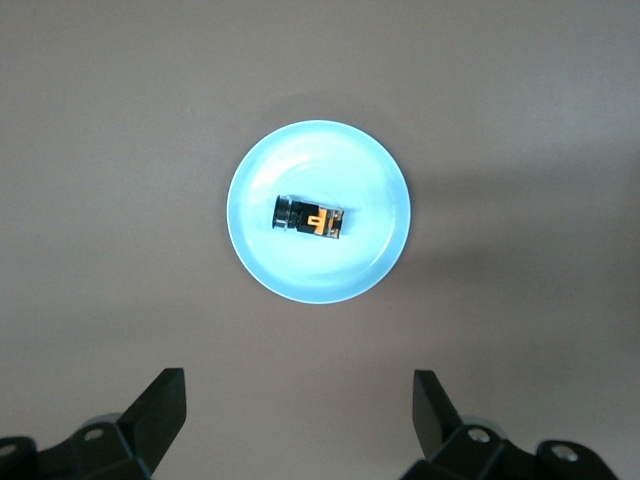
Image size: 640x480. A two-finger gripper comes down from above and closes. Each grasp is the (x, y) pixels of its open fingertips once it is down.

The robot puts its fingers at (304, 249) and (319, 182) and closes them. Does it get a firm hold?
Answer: Yes

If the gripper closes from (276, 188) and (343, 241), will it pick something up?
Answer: Yes

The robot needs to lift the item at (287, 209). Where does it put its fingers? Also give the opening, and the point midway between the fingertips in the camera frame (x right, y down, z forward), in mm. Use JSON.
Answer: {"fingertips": [[305, 239], [315, 191]], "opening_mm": 51, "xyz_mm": [-14, -29, 402]}

